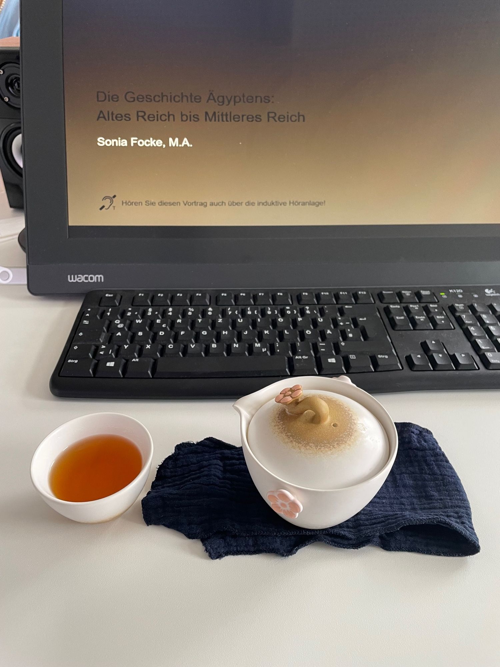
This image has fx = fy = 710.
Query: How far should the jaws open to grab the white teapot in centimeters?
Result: 10.7
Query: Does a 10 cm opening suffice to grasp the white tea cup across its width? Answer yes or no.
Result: Yes.
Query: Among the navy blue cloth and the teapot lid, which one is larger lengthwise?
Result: navy blue cloth
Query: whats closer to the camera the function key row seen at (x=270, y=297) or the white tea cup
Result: white tea cup
